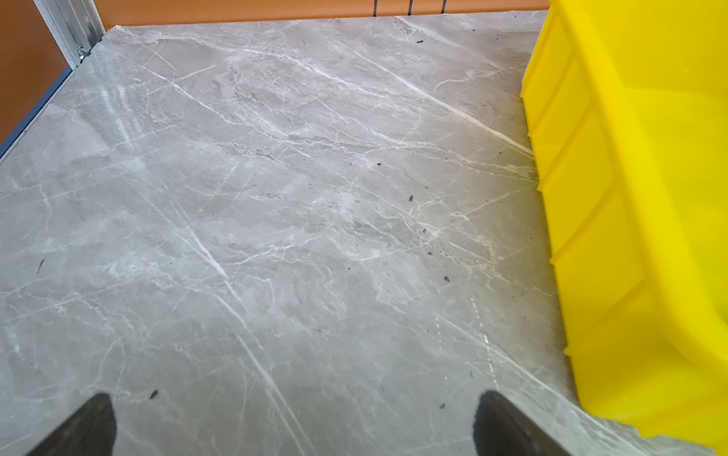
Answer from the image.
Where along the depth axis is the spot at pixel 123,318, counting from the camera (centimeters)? Approximately 17.4 cm.
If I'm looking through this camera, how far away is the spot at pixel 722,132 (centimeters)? About 27.7 cm from the camera.
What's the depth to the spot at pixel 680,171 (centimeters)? 25.3 cm, roughly.
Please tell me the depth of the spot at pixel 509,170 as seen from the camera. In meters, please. 0.250 m or so.
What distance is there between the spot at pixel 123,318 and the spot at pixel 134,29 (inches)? Just about 12.8 in.
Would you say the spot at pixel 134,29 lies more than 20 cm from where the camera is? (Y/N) Y
